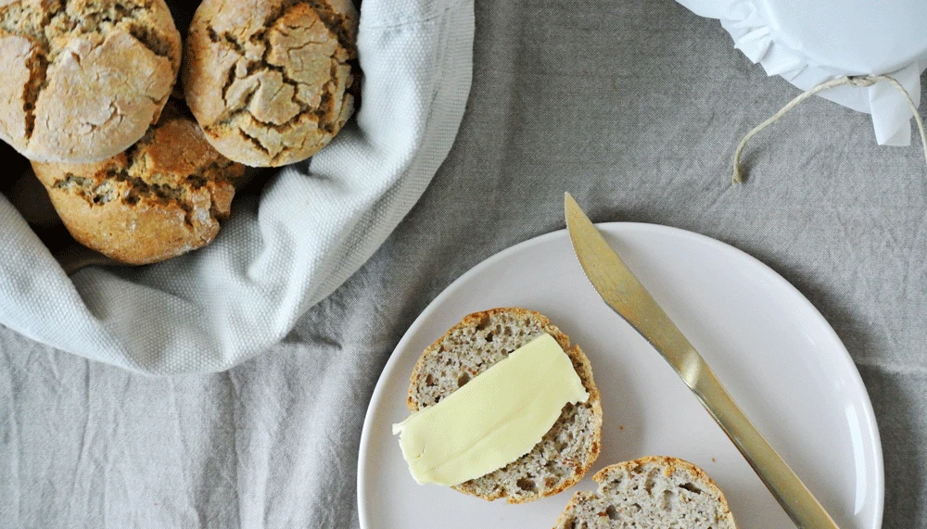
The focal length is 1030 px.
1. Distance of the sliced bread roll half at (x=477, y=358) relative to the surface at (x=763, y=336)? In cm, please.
12.1 cm
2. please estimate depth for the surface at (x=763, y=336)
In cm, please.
43.8 cm
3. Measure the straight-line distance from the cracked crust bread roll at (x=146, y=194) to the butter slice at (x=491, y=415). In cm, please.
16.2 cm
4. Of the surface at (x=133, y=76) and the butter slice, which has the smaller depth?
The surface at (x=133, y=76)
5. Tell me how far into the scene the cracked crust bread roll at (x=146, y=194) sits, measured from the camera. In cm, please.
38.7 cm
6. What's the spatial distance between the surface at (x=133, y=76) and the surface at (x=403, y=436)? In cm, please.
17.8 cm
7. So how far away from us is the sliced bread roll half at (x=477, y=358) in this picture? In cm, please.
43.5 cm
